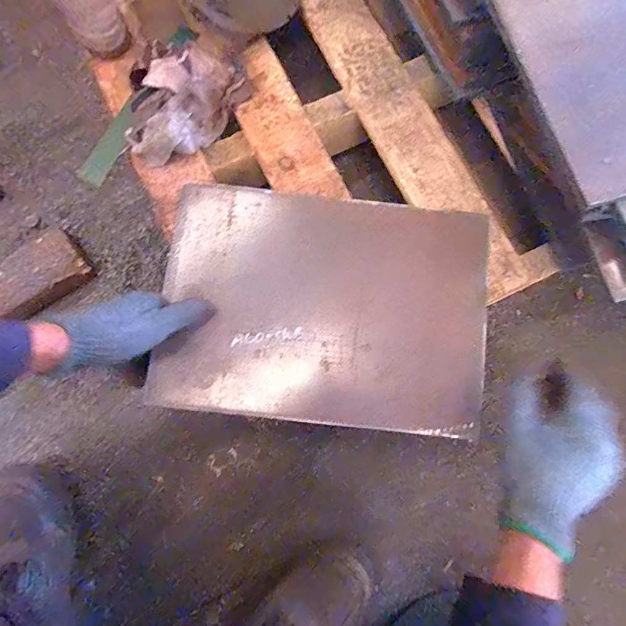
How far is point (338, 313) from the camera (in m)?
0.45
